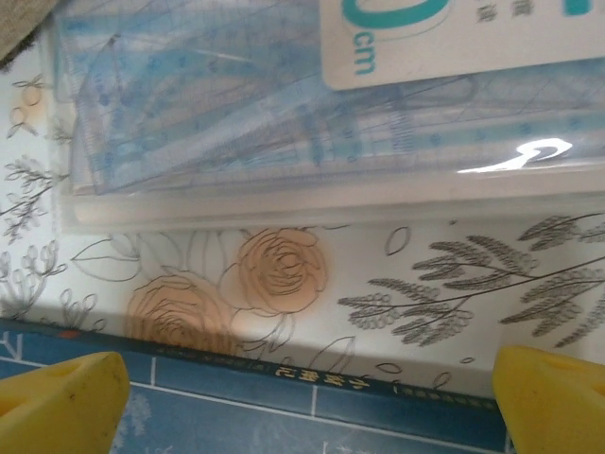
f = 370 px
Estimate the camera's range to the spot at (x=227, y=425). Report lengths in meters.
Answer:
Approx. 0.107 m
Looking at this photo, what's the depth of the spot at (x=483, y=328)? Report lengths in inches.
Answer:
Approx. 3.8 in
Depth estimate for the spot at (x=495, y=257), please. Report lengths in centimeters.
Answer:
Approx. 9.5 cm
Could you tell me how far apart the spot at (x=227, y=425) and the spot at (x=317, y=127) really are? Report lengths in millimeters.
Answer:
Approx. 88 mm
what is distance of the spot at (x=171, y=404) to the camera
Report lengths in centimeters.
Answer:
Approx. 11.0 cm
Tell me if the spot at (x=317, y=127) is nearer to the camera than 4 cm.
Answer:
No
